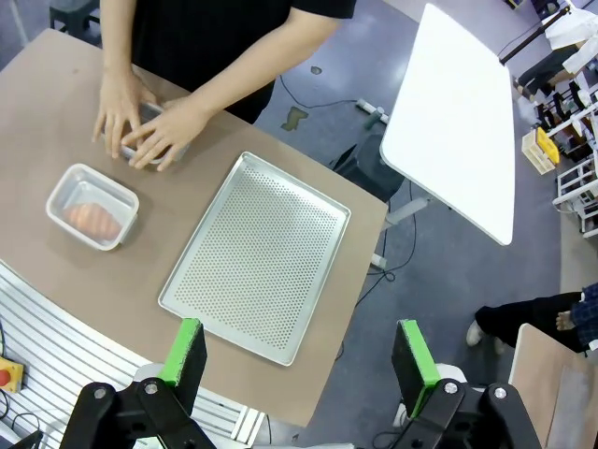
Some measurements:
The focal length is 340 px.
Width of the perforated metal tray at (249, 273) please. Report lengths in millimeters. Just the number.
304

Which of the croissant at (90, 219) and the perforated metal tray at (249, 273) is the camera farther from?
perforated metal tray

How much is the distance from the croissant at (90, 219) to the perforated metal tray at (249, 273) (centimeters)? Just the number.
35.7

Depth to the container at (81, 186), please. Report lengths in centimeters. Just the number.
63.7

